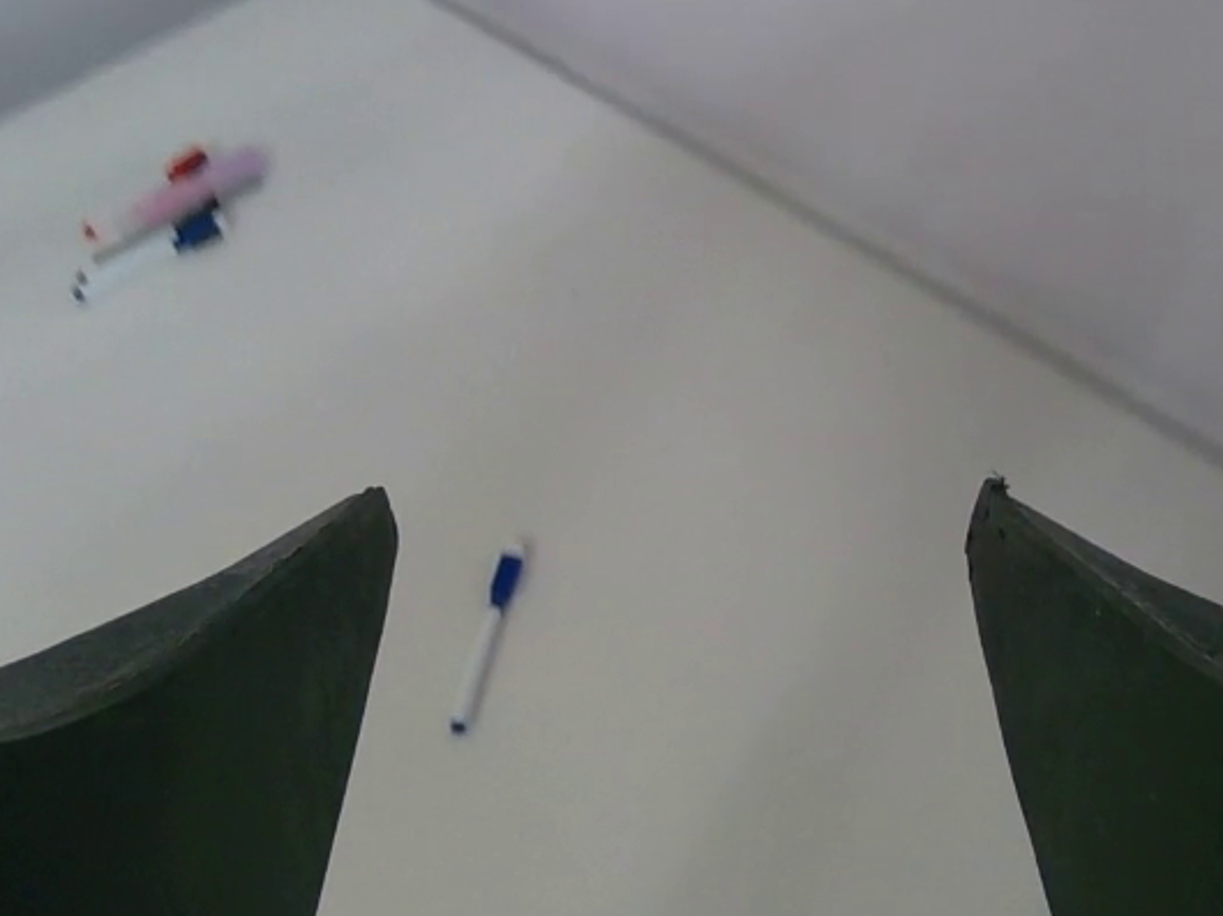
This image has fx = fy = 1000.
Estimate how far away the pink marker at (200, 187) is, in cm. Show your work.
Physical size ≈ 13.3 cm
Opposite edges: (97, 240), (266, 154)
Size in the image = sqrt((266 - 97)^2 + (240 - 154)^2) = 190 px
Distance from the camera = focal length * physical size / size in the image = 1000 * 13.3 / 190 = 70.0 cm
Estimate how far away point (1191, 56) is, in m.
0.548
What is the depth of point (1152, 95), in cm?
57.6
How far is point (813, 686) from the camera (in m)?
0.566
